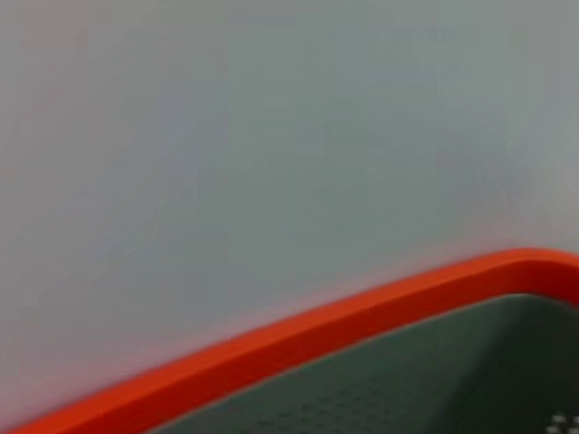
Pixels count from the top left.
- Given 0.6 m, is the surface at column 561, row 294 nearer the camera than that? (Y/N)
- Y
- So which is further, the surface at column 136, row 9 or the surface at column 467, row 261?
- the surface at column 467, row 261
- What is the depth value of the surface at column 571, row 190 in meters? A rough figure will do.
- About 0.34 m from the camera.
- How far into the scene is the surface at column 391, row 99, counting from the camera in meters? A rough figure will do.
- Approximately 0.24 m.
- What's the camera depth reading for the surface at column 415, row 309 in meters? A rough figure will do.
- About 0.30 m from the camera.
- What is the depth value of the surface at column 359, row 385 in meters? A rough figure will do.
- Roughly 0.31 m.
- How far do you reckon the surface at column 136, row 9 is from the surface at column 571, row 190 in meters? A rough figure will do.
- About 0.25 m apart.
